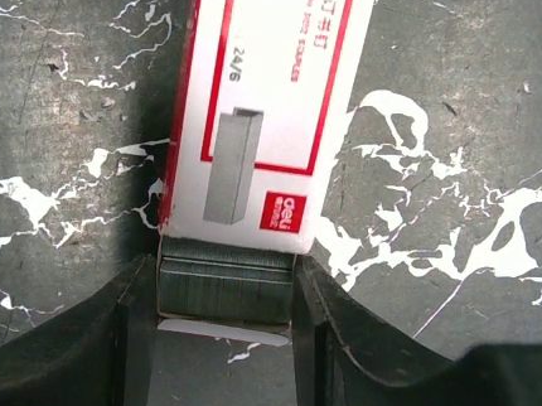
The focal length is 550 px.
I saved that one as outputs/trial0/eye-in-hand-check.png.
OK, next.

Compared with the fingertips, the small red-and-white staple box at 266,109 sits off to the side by 1.1 centimetres to the right.
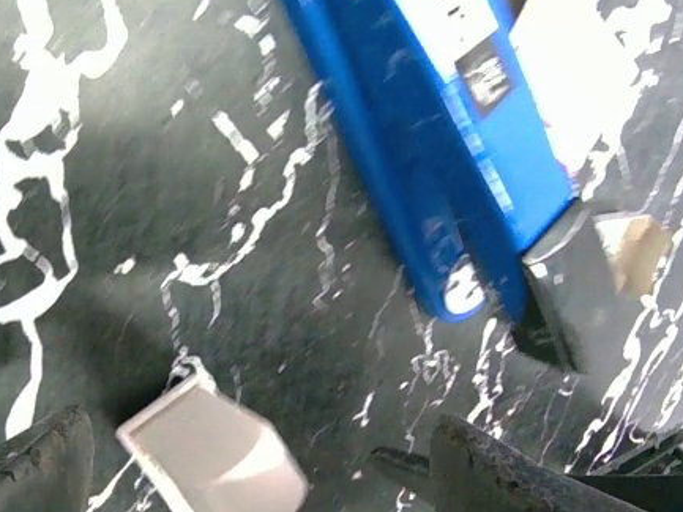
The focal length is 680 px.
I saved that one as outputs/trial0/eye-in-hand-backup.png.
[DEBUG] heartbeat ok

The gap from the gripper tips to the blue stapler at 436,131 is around 7.9 centimetres.
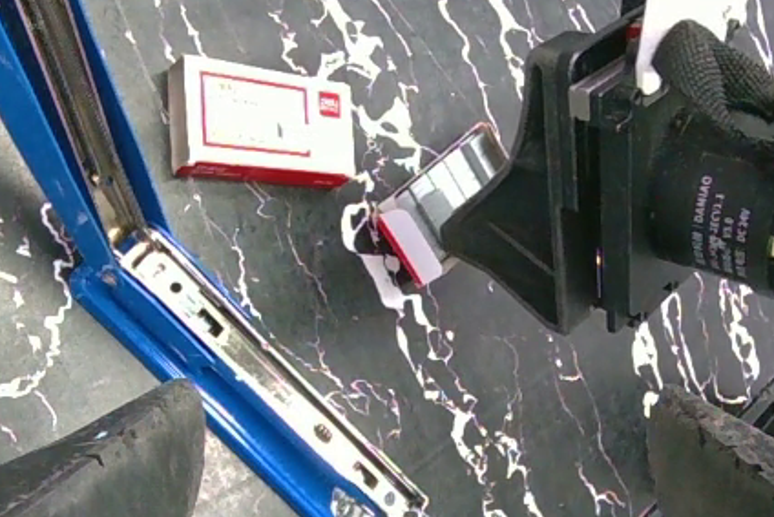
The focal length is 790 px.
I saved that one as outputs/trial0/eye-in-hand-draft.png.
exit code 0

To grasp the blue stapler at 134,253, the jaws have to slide left.
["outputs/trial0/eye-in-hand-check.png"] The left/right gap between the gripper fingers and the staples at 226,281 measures 0.1 centimetres to the right.
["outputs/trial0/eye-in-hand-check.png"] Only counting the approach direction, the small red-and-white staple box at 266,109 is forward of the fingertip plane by 1.2 centimetres.
